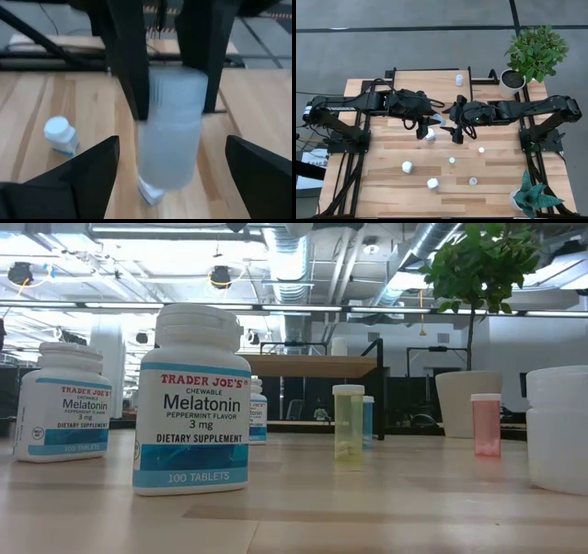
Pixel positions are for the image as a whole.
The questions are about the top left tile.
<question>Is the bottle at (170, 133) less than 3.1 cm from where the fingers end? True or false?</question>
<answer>True.</answer>
